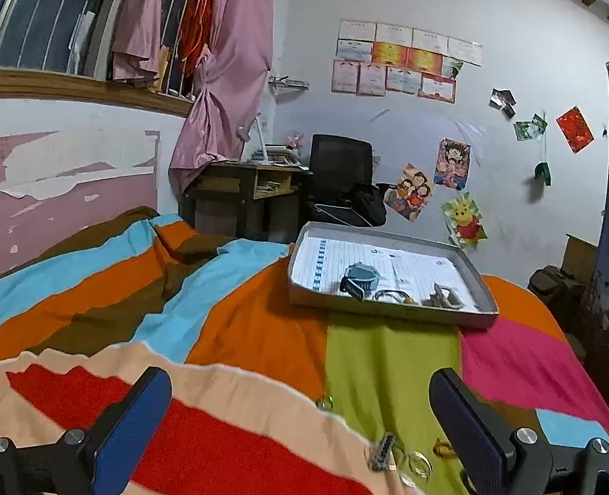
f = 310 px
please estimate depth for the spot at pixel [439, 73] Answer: 1.946 meters.
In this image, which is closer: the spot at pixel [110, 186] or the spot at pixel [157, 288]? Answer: The spot at pixel [157, 288].
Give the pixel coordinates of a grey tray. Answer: [477, 321]
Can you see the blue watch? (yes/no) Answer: Yes.
